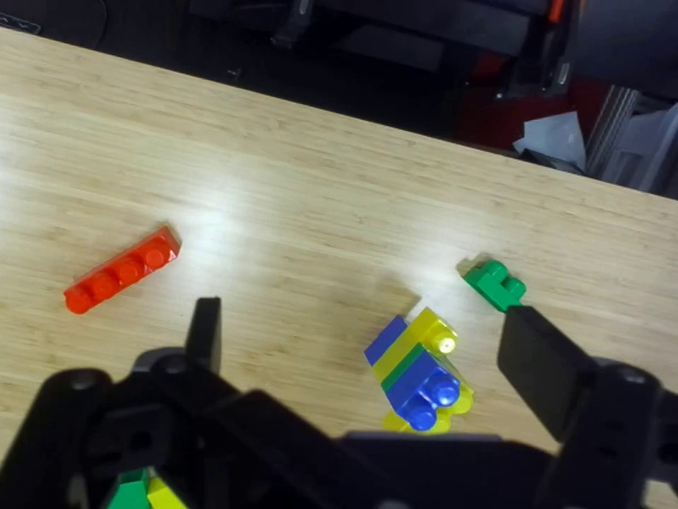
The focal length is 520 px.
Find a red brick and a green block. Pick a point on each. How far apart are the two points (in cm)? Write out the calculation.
Red brick: pixel (121, 271), depth ≈ 54.7 cm
Green block: pixel (489, 284), depth ≈ 59.5 cm
Gap across the image ≈ 40.9 cm
Depth gap = 59.5 − 54.7 = 4.8 cm
Straight-line distance = √(gap across the image² + depth gap²) = √(40.9² + 4.8²) = 41.2 cm
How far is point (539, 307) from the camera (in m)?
0.642
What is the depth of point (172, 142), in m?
0.569
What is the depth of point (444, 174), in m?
0.589
